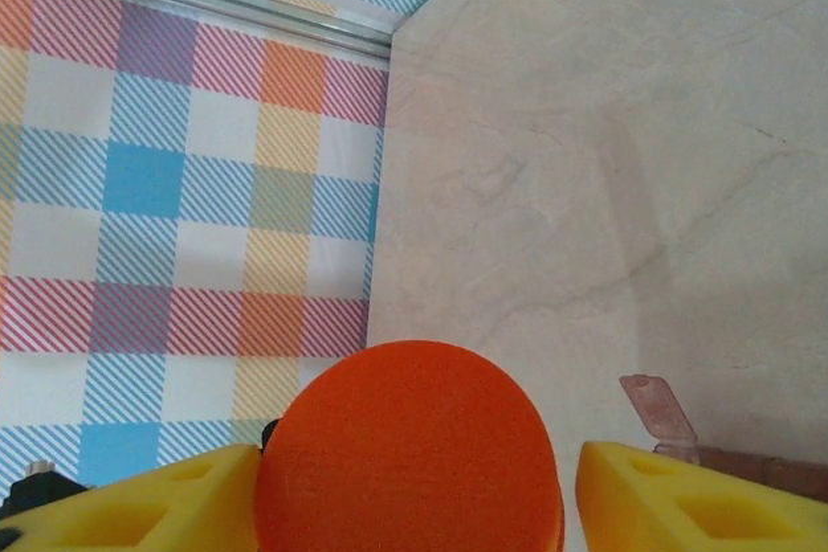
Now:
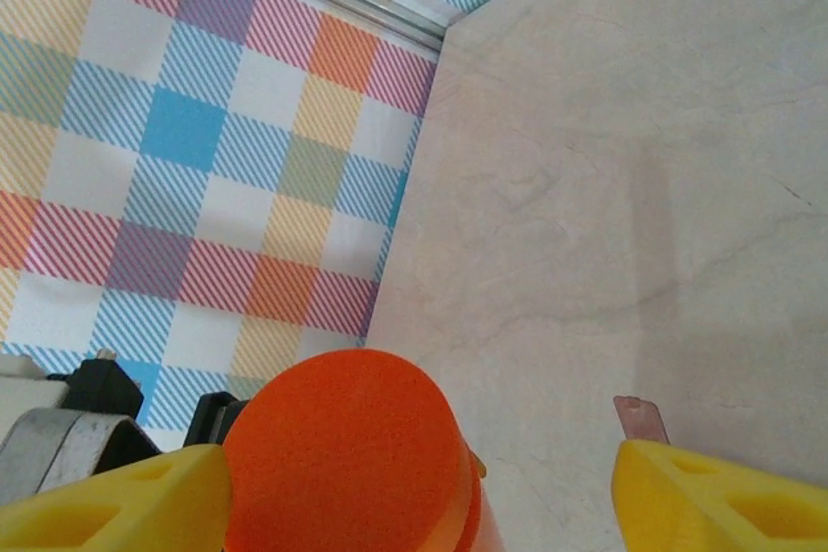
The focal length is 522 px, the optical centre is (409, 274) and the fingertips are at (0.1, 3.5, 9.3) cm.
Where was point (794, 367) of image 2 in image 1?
[801, 314]
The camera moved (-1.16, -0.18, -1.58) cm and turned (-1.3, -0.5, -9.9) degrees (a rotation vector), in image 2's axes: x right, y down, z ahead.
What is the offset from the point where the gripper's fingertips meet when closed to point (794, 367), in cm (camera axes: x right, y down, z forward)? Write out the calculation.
In image 1: (801, 314)
Lens distortion: small
With the camera's turn undone = (801, 314) rotated by (1.3, 0.5, 9.9) degrees = (795, 370)
Parallax in y = 370 − 367 = 3 px, too small to triangulate
Depth ≈ 24.7 cm
Right of the camera ≈ 18.4 cm
Down from the camera ≈ 4.5 cm
Offset = (right, down, depth) − fingertips = (18.4, 4.5, 24.7) − (0.1, 3.5, 9.3) = (18.3, 1.0, 15.4) cm
Would closing now pinch that exact spot? no
